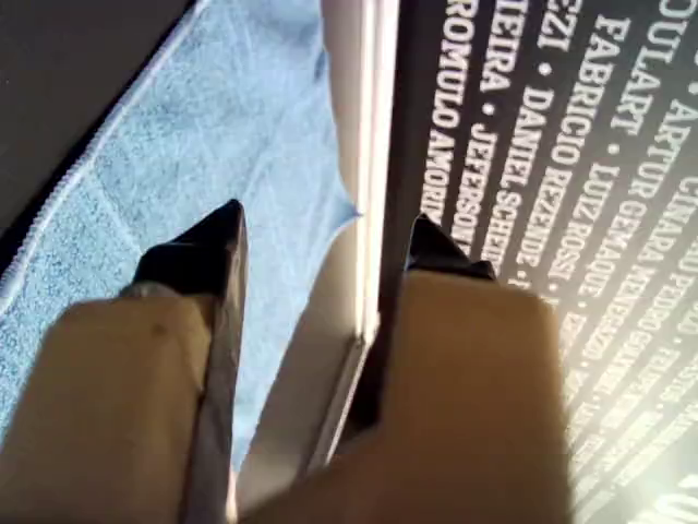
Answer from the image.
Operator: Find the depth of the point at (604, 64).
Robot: 51 cm.
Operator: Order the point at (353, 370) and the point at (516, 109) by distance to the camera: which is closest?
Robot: The point at (516, 109).
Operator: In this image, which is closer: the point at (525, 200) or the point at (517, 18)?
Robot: The point at (517, 18).
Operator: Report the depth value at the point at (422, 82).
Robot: 59 cm.
